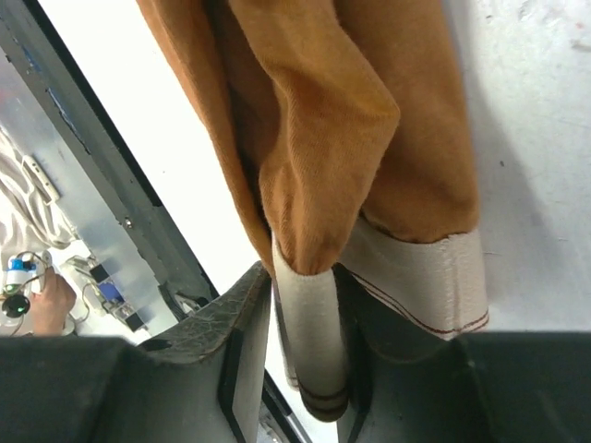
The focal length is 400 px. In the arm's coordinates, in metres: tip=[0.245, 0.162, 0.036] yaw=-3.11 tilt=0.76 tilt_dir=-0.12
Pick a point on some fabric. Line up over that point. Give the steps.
Fabric: at (319, 78)
Going straight down, the gripper lands at: (333, 239)
Gap right in the picture: about 0.013 m, ignoring height (the point only appears left of the landing spot because of the viewpoint)
Gap up in the picture: about 0.080 m
Picture right, in the arm's axes = (cos(yaw), sin(yaw)) = (cos(-3.11), sin(-3.11)) = (-1.000, -0.032)
Picture up, in the arm's axes = (-sin(yaw), cos(yaw)) = (0.032, -1.000)
Move = gap right * picture right + gap up * picture up = 0.013 * (-1.000, -0.032) + 0.080 * (0.032, -1.000) = (-0.010, -0.080) m
New position = tip + move = (0.245, 0.162) + (-0.010, -0.080) = (0.235, 0.082) m
Distance to move = sqrt((-0.010)^2 + (-0.080)^2) = 0.081 m
Lined up already (within 0.02 m)? 0.081 >= 0.02, so no
